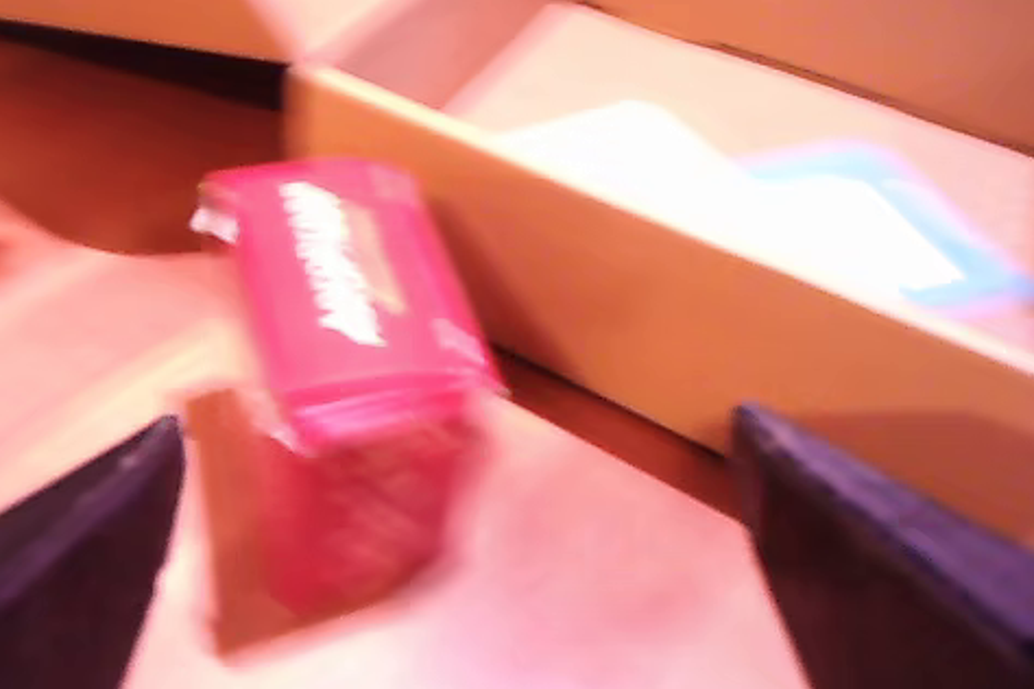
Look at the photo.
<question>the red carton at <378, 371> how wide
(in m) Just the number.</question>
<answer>0.046</answer>
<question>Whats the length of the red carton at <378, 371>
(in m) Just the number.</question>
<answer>0.099</answer>
